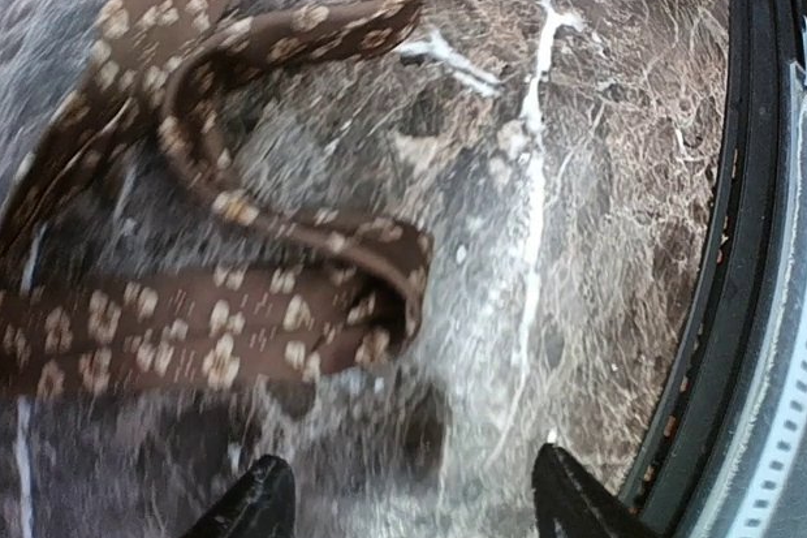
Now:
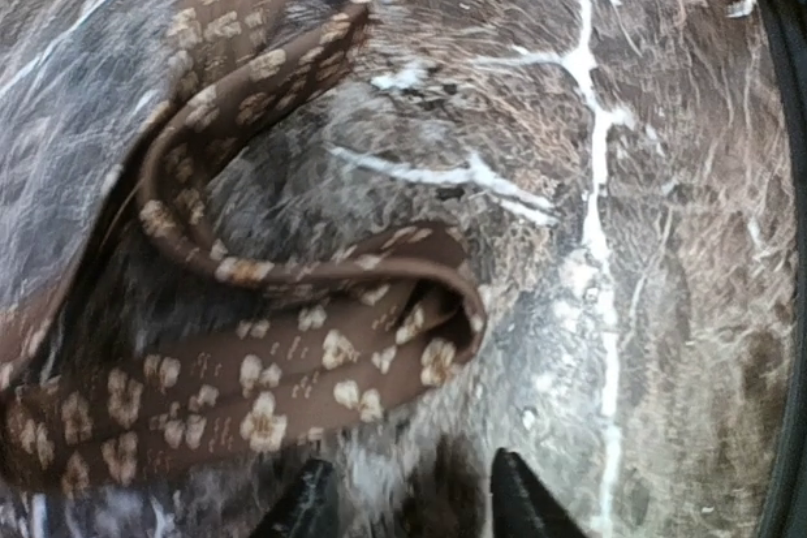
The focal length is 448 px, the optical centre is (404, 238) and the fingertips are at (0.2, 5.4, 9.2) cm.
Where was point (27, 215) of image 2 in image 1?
[24, 71]
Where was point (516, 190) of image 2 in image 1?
[468, 65]
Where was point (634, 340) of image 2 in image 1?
[558, 204]
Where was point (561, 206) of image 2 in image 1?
[506, 83]
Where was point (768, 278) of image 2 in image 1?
[689, 179]
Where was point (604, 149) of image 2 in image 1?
[551, 43]
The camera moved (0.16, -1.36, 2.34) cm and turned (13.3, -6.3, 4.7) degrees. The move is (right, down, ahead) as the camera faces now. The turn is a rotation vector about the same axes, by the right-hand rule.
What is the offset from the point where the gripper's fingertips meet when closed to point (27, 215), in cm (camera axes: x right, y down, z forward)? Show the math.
Same point in image 1: (24, 71)
Lens distortion: too large to triangulate
Depth ~ 12.2 cm
Right of the camera ~ -13.6 cm
Down from the camera ~ -0.8 cm
From the fingertips = (right, down, depth) - fingertips = (-13.6, -0.8, 12.2) - (0.2, 5.4, 9.2) = (-13.8, -6.2, 3.0) cm
Between the fingers? no
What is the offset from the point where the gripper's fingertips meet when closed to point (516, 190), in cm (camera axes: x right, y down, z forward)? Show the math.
Same point in image 1: (468, 65)
Lens distortion: too large to triangulate
Depth ~ 13.3 cm
Right of the camera = (x - centre x) * depth / focal length = (516 - 404) * 13.3 / 448 = 3.3 cm
Down from the camera = (y - centre y) * depth / focal length = (190 - 238) * 13.3 / 448 = -1.4 cm
From the fingertips = (right, down, depth) - fingertips = (3.3, -1.4, 13.3) - (0.2, 5.4, 9.2) = (3.1, -6.8, 4.1) cm
Between the fingers? no
